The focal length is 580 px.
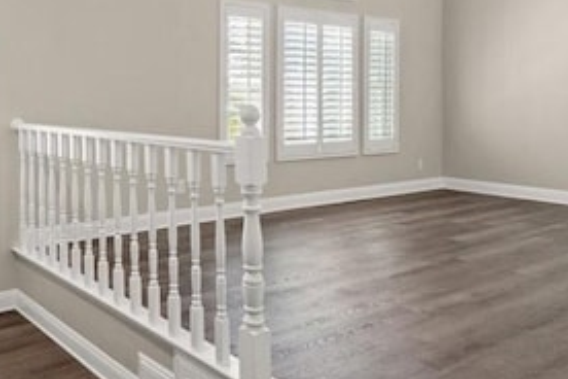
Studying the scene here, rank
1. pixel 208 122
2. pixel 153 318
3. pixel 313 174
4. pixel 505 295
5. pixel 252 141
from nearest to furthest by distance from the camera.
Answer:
pixel 252 141, pixel 153 318, pixel 505 295, pixel 208 122, pixel 313 174

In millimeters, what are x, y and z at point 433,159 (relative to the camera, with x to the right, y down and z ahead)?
(1819, -450, 8175)

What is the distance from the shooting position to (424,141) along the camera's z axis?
26.2 feet

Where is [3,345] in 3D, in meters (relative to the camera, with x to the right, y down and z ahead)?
(-1.84, 1.03, 3.65)

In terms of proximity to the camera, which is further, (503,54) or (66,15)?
(503,54)

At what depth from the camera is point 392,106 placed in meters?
7.45

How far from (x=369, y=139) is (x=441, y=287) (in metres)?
3.27

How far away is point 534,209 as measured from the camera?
7.07 m

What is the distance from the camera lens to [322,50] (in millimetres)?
6473

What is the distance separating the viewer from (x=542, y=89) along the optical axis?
7.41m

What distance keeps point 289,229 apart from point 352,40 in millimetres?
2553

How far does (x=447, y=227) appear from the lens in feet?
19.6

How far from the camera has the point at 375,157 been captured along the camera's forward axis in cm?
734

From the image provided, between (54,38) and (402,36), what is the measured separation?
15.2 feet

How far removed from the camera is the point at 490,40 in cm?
767

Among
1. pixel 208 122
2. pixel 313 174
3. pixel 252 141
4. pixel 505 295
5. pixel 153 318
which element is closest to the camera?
pixel 252 141

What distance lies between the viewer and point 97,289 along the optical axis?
3433 millimetres

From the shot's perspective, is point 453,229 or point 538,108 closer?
point 453,229

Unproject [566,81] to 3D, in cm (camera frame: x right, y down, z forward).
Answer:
(302, -127, 725)

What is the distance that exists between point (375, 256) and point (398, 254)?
202 millimetres

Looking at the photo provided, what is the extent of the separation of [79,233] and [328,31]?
3.91 meters

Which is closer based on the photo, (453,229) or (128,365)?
(128,365)

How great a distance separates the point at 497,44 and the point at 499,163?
4.75 ft
